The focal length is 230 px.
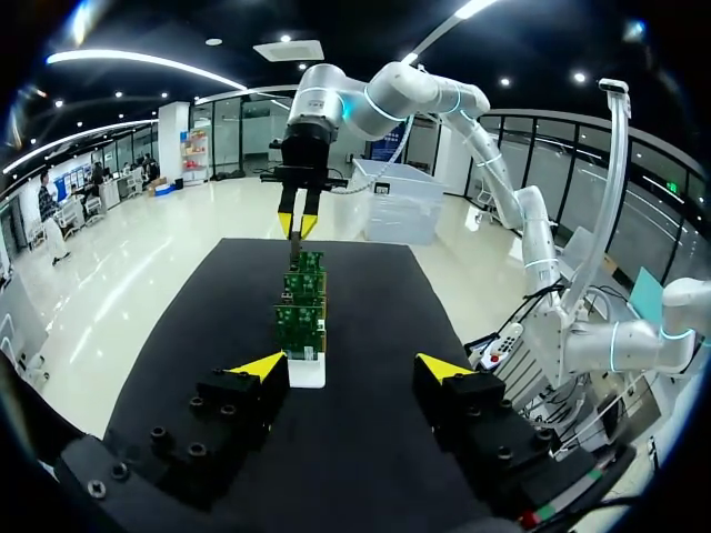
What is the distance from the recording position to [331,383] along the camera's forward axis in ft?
1.183

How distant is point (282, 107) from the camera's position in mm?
4349

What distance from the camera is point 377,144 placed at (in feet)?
15.008

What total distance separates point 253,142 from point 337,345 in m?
5.898

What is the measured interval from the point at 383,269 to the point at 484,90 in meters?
4.915

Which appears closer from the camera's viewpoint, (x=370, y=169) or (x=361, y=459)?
(x=361, y=459)

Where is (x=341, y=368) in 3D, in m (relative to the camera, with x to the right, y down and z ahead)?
(-0.029, 0.174, 0.391)

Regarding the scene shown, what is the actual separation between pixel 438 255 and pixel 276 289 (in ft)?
7.814

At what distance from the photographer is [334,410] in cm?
31.8

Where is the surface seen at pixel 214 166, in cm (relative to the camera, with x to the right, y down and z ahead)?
(-363.9, -265.9, 471.0)

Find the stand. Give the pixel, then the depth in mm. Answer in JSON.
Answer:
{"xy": [308, 370], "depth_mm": 368}

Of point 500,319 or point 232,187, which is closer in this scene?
point 500,319

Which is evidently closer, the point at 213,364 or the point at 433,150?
the point at 213,364

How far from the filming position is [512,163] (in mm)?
3708

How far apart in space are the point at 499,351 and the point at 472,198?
18.302ft

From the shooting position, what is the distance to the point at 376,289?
24.05 inches

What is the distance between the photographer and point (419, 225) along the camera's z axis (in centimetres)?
260.4

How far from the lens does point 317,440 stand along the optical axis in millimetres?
269
